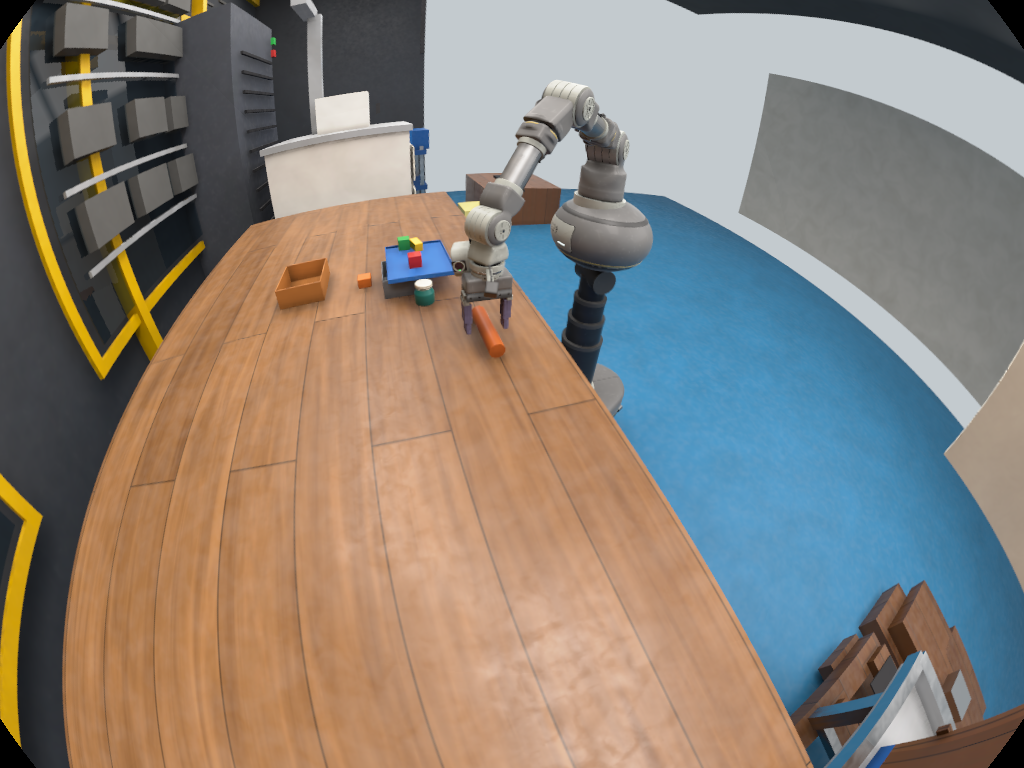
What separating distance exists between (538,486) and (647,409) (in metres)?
1.514

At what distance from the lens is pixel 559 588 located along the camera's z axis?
43.0 cm

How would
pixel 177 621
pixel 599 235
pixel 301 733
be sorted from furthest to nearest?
1. pixel 599 235
2. pixel 177 621
3. pixel 301 733

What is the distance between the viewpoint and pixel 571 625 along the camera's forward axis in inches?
15.42

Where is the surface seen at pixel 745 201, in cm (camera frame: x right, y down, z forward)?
(509.6, -398.3, 623.4)

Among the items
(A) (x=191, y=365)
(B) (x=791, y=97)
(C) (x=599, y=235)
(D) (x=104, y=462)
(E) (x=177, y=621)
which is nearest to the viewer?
(E) (x=177, y=621)

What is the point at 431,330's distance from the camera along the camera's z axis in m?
0.837

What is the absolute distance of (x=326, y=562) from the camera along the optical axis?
42.6cm

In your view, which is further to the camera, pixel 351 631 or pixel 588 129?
pixel 588 129

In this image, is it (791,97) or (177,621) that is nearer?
(177,621)

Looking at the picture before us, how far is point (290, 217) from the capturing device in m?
1.597

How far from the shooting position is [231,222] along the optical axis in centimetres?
198.2

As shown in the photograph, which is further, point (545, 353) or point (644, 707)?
point (545, 353)

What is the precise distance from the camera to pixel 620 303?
2.733 m

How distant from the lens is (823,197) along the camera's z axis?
4426mm

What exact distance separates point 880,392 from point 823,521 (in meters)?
2.043

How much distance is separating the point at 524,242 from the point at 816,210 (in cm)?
594.7

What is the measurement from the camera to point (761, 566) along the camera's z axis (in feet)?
3.970

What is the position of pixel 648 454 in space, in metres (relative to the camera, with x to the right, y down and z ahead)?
(0.657, 0.339, 1.671)

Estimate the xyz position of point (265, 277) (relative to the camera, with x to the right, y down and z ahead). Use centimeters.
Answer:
(-86.3, -37.3, 105.4)

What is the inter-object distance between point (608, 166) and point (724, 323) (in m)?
2.286

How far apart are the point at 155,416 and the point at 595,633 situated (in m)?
0.982

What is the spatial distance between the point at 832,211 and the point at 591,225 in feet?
23.075
